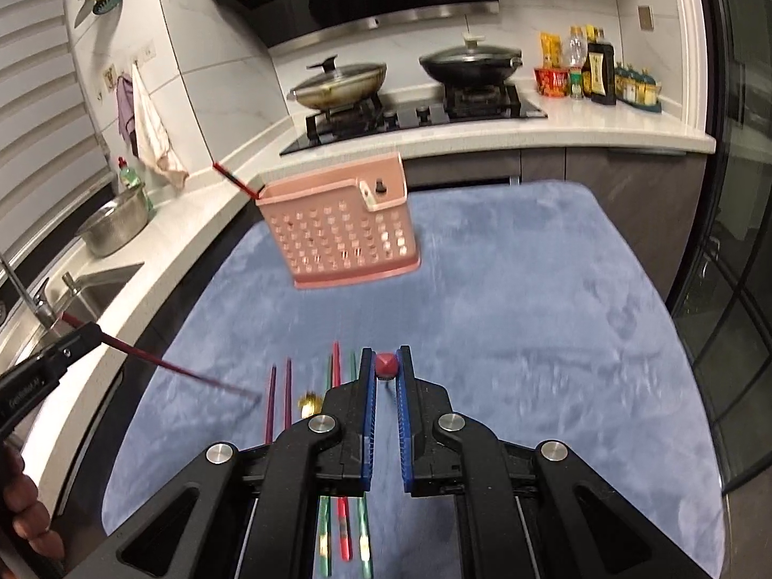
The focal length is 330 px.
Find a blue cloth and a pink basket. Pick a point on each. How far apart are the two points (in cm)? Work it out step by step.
Blue cloth: pixel (528, 307), depth ≈ 35.3 cm
Pink basket: pixel (338, 223), depth ≈ 39.9 cm
Difference in the image plane ≈ 24.2 cm
Depth difference = 39.9 − 35.3 = 4.6 cm
Total distance = √(difference in the image plane² + depth difference²) = √(24.2² + 4.6²) = 24.6 cm
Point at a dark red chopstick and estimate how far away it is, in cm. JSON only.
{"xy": [223, 170], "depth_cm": 34.0}
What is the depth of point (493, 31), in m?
0.933
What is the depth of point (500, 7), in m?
0.863
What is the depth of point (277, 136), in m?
1.140
